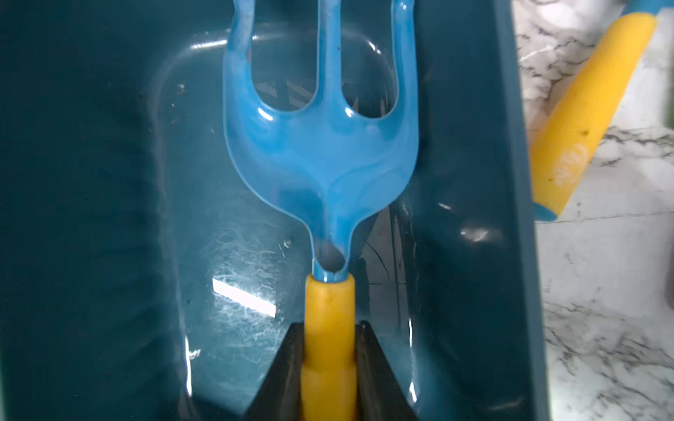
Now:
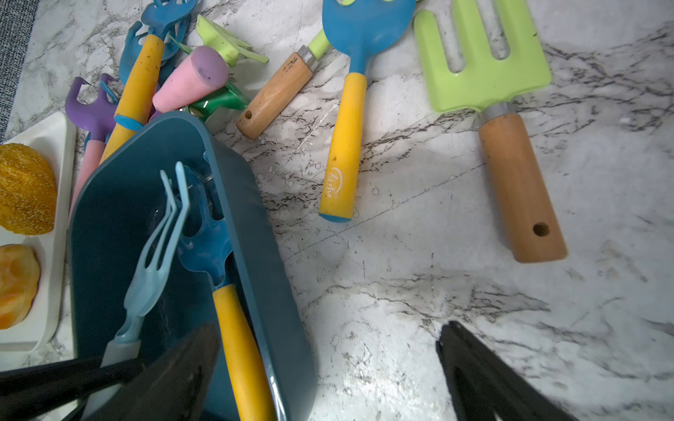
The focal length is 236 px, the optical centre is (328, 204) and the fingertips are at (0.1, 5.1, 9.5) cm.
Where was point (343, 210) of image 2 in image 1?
[560, 207]
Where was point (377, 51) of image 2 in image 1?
out of view
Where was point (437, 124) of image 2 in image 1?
[658, 143]
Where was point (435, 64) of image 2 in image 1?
out of view
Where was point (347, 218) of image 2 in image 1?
[555, 219]
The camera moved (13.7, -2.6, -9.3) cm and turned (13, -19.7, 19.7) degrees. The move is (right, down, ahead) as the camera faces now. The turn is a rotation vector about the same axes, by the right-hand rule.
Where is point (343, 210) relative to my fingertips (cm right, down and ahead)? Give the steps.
In image 1: (560, 207)
Lens distortion: small
Without the rotation = (560, 207) rotated by (-13, 19.7, -19.7) degrees = (793, 133)
Disparity in x = 793 - 343 = 450 px
Pixels from centre = 793 - 328 = 465 px
Depth = (focal length * move right - pixels from centre * move ahead) / disparity = (236 * 13.7 - 465 * (-9.3)) / 450 = (3233.2 - (-4324.5)) / 450 = 7557.7 / 450 = 16.8 cm
Right of the camera = (x - centre x) * depth / focal length = (343 - 328) * 16.8 / 236 = 1.1 cm
Down from the camera = (y - centre y) * depth / focal length = (210 - 204) * 16.8 / 236 = 0.4 cm
Offset = (right, down, depth) - fingertips = (1.1, 0.4, 16.8) - (0.1, 5.1, 9.5) = (1.0, -4.7, 7.3) cm
Would closing now pinch that exact spot? no
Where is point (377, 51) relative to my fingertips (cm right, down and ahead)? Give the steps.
In image 1: out of view, so can't triangulate
Depth ≈ 18.2 cm
Right of the camera ≈ 3.8 cm
Down from the camera ≈ -11.0 cm
Offset = (right, down, depth) - fingertips = (3.8, -11.0, 18.2) - (0.1, 5.1, 9.5) = (3.7, -16.1, 8.7) cm
Would closing now pinch that exact spot? no
